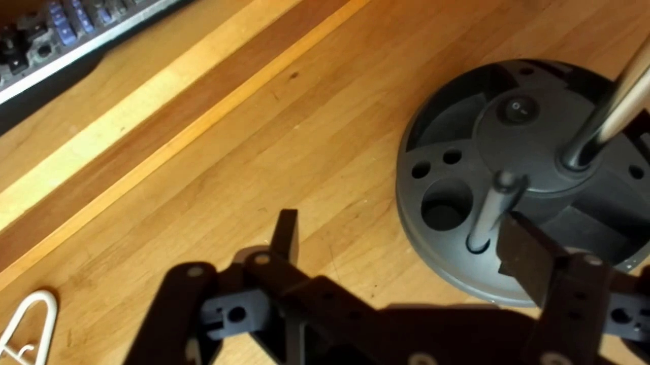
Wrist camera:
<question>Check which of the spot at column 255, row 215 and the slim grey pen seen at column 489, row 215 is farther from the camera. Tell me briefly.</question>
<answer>Probably the spot at column 255, row 215.</answer>
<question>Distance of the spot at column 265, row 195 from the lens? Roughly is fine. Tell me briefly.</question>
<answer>Roughly 13 inches from the viewpoint.</answer>
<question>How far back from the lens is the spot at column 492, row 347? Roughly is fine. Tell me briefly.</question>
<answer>Somewhere near 3 inches.</answer>
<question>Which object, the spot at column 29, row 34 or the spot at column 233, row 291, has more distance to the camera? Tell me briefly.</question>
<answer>the spot at column 29, row 34</answer>
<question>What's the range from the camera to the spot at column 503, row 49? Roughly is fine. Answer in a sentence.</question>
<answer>It's 13 inches away.</answer>
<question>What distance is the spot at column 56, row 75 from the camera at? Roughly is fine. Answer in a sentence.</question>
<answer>The depth is 7 inches.</answer>
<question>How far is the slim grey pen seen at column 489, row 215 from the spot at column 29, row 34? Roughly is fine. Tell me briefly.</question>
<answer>About 10 inches apart.</answer>
